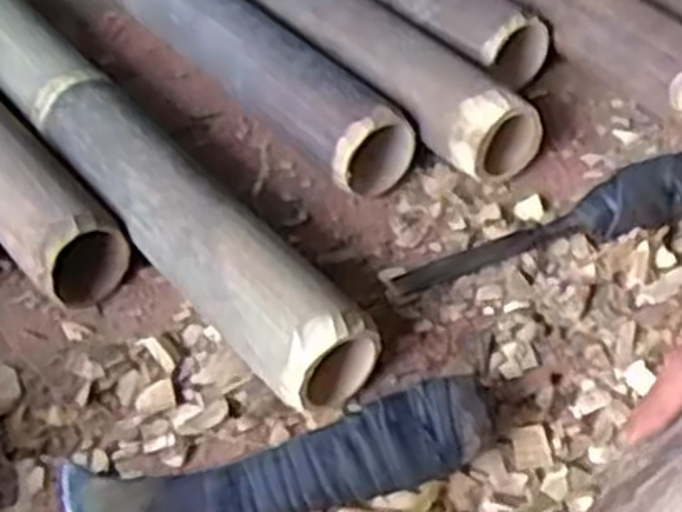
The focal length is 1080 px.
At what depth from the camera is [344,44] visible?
2.219ft

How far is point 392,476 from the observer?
1.634 feet

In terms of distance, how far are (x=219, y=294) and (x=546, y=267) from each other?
185 mm

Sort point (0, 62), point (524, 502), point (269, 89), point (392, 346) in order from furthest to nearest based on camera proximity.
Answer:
1. point (0, 62)
2. point (269, 89)
3. point (392, 346)
4. point (524, 502)

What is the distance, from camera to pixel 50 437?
563 mm

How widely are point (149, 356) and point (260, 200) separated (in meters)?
0.12

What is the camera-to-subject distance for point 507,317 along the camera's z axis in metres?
0.58

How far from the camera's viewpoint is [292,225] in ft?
2.09

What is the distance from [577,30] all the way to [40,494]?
414 mm

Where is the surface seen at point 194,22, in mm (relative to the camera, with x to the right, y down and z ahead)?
(-97, -154, 709)

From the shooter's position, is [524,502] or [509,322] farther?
[509,322]

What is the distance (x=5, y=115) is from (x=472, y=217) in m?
0.30

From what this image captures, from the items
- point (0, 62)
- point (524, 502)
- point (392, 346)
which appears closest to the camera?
point (524, 502)

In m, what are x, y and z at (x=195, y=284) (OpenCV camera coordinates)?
(-0.075, 0.014, 0.561)

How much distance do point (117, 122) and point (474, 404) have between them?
280 millimetres

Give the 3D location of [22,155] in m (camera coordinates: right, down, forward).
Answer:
(-0.186, -0.059, 0.635)

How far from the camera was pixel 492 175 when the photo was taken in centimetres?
62.7

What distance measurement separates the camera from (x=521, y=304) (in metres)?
0.58

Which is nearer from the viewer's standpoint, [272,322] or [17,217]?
[272,322]

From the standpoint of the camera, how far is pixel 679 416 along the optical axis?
415 millimetres

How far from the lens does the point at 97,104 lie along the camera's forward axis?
66.1 centimetres

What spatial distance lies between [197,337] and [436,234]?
148 mm

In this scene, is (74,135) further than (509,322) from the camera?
Yes
